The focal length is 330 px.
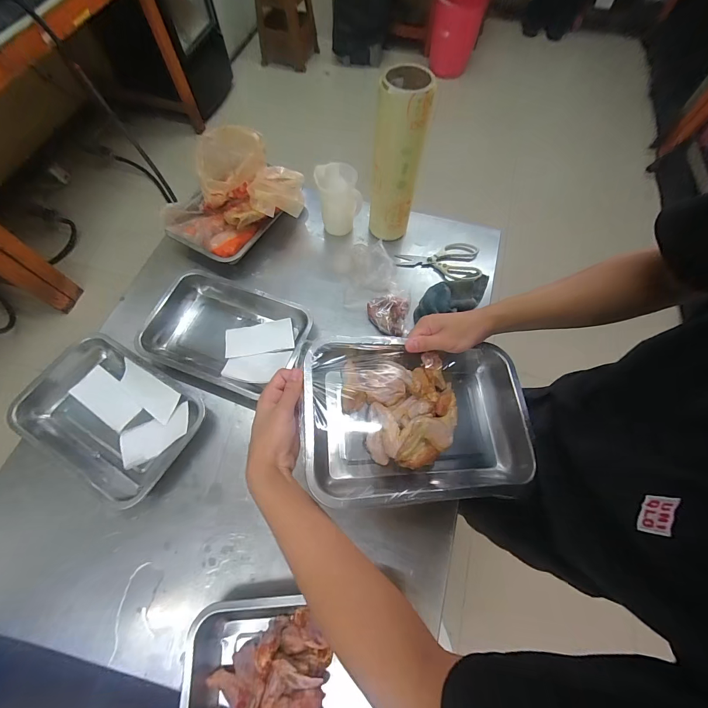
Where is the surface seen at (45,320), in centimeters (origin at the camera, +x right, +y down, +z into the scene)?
(-154.2, -16.5, 163.7)

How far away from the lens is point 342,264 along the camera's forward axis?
0.794 metres

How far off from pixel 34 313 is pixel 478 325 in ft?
7.050

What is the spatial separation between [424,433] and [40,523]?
647 millimetres

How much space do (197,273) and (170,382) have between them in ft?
0.782

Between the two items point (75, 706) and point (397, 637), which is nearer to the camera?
point (397, 637)

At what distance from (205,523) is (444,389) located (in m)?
0.456

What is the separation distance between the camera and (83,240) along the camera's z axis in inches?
71.35

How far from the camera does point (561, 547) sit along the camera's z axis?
40.7 centimetres

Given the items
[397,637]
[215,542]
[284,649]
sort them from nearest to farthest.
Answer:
1. [397,637]
2. [284,649]
3. [215,542]

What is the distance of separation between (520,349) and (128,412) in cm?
83.0

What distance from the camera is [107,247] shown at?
1860mm

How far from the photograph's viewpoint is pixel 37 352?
1600 mm

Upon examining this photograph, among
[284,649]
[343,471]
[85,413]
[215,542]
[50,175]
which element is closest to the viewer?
[343,471]

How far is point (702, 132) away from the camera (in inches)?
65.32

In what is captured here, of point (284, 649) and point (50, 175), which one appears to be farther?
point (50, 175)

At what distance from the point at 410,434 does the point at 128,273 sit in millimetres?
2122

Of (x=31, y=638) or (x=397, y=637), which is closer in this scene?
(x=397, y=637)

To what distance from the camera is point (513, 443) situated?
469 millimetres

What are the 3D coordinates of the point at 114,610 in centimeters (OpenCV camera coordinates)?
(-36.9, 39.5, 50.4)

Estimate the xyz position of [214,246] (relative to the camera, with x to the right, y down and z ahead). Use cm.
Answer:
(-31.1, -23.8, 72.9)

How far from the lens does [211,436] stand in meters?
0.615

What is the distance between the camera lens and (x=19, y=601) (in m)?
0.504
